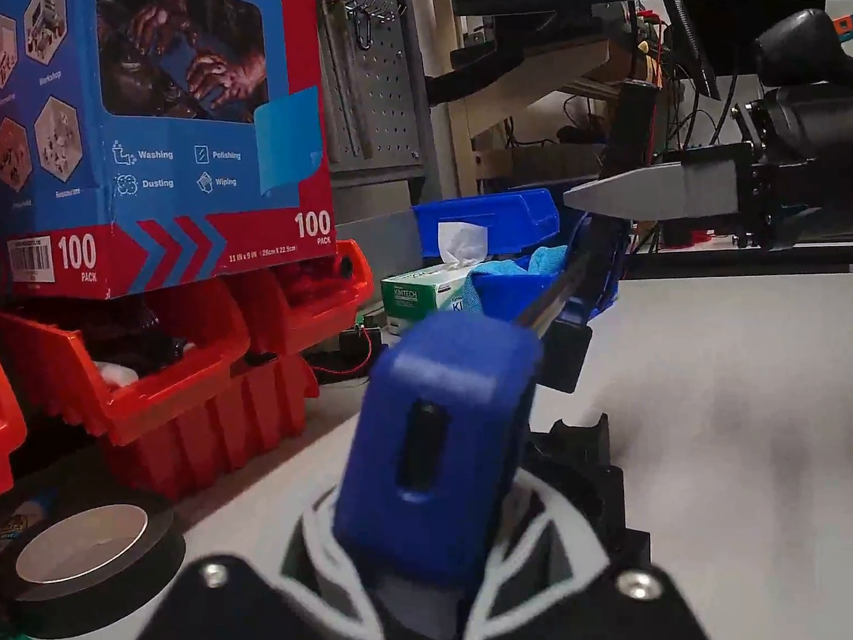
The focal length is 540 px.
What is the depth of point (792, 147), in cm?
23.1
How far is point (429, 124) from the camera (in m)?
0.865
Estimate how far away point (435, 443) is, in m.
0.084
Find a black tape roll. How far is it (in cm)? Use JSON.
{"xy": [85, 569], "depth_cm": 26.5}
